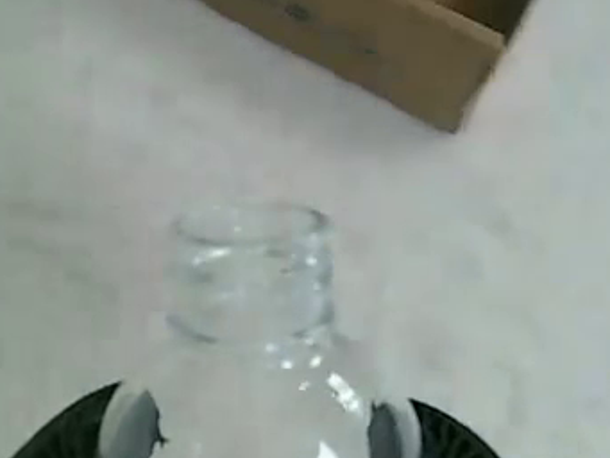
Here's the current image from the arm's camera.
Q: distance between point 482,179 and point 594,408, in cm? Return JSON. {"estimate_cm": 8.5}
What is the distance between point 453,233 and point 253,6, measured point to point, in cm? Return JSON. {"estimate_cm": 10.1}
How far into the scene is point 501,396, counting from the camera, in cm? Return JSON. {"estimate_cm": 25.9}
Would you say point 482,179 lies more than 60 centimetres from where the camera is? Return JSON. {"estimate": false}
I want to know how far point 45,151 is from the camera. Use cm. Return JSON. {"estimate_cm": 26.7}
